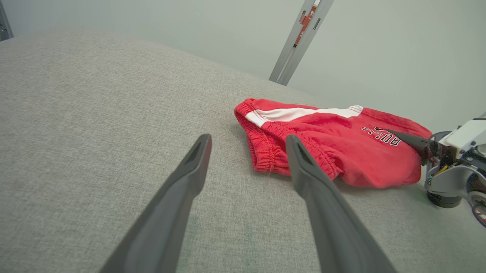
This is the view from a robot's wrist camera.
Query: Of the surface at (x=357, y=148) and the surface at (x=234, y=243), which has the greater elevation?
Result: the surface at (x=357, y=148)
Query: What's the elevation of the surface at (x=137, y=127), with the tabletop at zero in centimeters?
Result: 0.0 centimetres
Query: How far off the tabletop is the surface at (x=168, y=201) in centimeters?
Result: 9.3 centimetres
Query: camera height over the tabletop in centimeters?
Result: 16.2 centimetres
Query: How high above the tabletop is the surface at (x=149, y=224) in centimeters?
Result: 9.4 centimetres
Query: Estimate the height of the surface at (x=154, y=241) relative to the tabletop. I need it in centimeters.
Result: 9.4 centimetres
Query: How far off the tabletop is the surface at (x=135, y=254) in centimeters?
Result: 9.4 centimetres
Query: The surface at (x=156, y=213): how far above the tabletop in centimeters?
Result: 9.3 centimetres
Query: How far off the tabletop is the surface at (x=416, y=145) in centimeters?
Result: 5.1 centimetres
